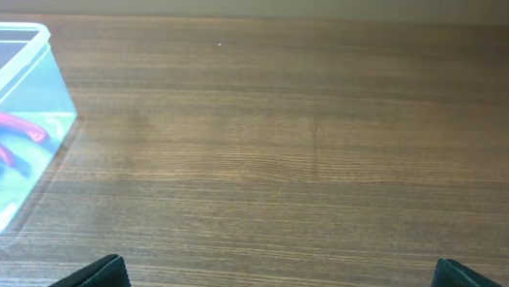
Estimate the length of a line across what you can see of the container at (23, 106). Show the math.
Physical size ≈ 16.3 cm
Opposite edges: (24, 23), (24, 200)
Size in pixels = 200 - 23 = 177 px
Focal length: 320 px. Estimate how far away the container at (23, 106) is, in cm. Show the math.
Depth = focal length * physical size / size in pixels = 320 * 16.3 / 177 = 29.5 cm
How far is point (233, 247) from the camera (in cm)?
24.8
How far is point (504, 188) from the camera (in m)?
0.303
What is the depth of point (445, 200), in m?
0.290
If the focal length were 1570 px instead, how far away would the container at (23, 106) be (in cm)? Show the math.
Depth = focal length * physical size / size in pixels = 1570 * 16.3 / 177 = 144.6 cm
